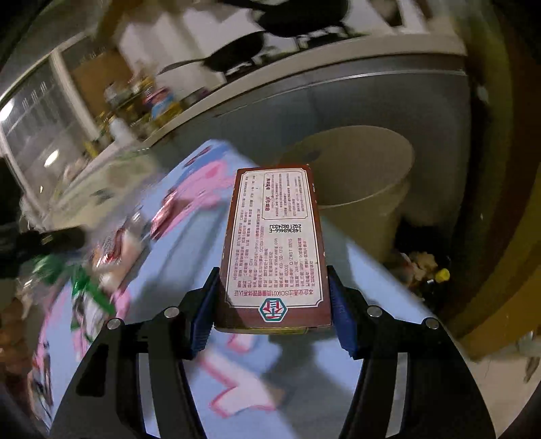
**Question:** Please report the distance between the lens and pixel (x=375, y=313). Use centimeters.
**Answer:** 7.0 centimeters.

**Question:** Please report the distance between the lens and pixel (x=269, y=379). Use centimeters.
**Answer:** 11.0 centimeters.

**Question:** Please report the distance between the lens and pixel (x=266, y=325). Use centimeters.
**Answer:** 8.7 centimeters.

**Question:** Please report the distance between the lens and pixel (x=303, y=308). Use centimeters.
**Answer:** 9.1 centimeters.

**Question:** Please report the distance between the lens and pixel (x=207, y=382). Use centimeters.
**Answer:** 12.1 centimeters.

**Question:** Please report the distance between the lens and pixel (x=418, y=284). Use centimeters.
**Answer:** 47.5 centimeters.

